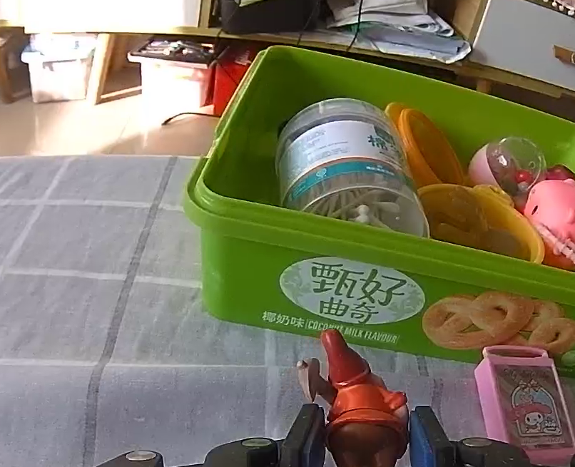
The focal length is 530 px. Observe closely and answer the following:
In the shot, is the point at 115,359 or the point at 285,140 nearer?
the point at 115,359

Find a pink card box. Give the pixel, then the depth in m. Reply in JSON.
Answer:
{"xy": [526, 408], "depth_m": 0.203}

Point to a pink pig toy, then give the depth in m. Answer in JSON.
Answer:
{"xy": [561, 215], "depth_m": 0.275}

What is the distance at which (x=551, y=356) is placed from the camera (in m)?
0.23

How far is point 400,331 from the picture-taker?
9.07 inches

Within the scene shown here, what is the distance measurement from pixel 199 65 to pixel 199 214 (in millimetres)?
915

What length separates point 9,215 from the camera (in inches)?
11.16

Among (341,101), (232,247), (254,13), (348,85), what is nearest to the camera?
(232,247)

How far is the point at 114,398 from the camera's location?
197mm

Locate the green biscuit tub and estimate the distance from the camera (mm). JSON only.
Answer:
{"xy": [515, 329], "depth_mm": 223}

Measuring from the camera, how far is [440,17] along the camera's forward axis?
1.16 m

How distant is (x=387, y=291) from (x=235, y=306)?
0.07 metres

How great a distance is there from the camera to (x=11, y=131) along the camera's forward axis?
1.02 m

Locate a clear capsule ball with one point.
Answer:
(508, 162)

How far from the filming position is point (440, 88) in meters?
0.36

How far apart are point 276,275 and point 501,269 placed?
0.09 m

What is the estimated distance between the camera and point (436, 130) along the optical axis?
0.35 m

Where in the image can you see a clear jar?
(351,165)

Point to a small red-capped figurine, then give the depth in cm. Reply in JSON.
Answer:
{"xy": [365, 422], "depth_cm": 13.3}

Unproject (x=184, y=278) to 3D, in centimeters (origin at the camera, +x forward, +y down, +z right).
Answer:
(25.9, 2.1, -5.1)

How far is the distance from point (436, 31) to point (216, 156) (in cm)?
93.1

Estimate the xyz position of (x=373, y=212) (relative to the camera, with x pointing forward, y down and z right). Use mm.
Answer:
(221, -9, 36)
